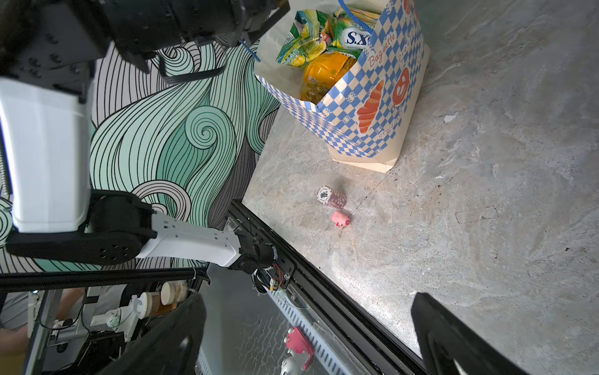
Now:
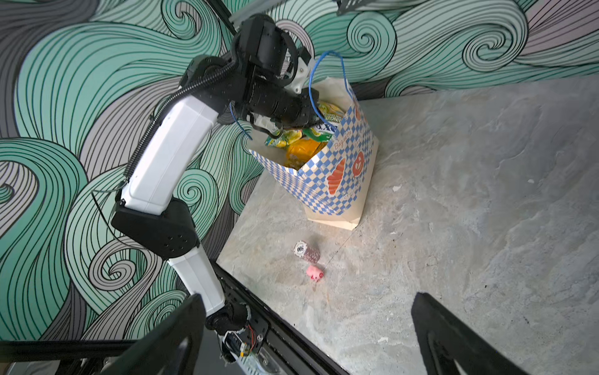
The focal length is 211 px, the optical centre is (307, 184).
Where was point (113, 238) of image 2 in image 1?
[138, 184]
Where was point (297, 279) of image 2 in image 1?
[322, 224]
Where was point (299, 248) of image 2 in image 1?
[323, 194]
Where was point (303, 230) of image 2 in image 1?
[327, 172]
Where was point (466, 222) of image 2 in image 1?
[553, 165]
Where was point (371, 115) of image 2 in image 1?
[421, 11]
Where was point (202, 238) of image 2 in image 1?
[225, 181]
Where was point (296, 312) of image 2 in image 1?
[321, 256]
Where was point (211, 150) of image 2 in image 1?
[220, 82]
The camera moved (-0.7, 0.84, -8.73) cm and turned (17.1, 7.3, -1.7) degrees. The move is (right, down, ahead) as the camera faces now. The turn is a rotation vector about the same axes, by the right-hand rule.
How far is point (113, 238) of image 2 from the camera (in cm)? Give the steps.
Match in image 1: (138, 184)
Lens distortion: small
Without the rotation = (138, 184) rotated by (-17.1, -7.3, 1.7) degrees = (78, 247)
Shift in x = 78 - 113 = -35 px
Pixels from centre = 78 - 307 = -229 px
Depth = (focal length × move right - pixels from centre × move ahead) / shift = (211 × (-0.7) - (-229) × (-8.73)) / (-35) = (-147.7 - 1999.17) / (-35) = -2146.87 / (-35) = 61.3 cm
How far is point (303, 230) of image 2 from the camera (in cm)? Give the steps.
Match in image 1: (327, 172)
Lens distortion: small
Without the rotation = (327, 172) rotated by (-17.1, -7.3, 1.7) degrees = (299, 236)
Shift in y = 236 - 230 = 6 px, too small to triangulate
Depth ≈ 64.6 cm
